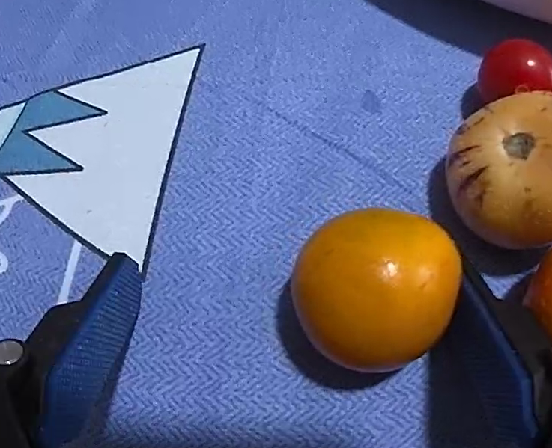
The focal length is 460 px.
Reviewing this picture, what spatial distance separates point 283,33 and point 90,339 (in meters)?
0.14

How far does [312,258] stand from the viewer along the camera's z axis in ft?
0.32

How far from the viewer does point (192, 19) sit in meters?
0.18

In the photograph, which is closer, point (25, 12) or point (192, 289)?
point (192, 289)

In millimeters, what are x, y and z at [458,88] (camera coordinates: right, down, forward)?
(66, -47, 152)

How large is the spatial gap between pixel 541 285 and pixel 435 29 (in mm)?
119

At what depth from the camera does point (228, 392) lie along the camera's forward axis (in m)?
0.11

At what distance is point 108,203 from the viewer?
0.456 ft

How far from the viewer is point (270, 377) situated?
4.50 inches

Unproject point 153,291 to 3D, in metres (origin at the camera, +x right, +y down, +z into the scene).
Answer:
(-0.034, 0.020, 0.126)

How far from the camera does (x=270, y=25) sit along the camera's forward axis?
0.17 metres

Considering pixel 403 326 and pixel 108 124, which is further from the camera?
pixel 108 124

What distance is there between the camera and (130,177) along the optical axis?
0.468ft

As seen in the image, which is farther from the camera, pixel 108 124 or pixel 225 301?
pixel 108 124

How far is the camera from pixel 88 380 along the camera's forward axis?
8.3 cm

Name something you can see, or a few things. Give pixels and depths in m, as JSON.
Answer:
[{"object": "yellow-orange fruit", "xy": [376, 289], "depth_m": 0.089}]

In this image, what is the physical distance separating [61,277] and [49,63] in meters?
0.10
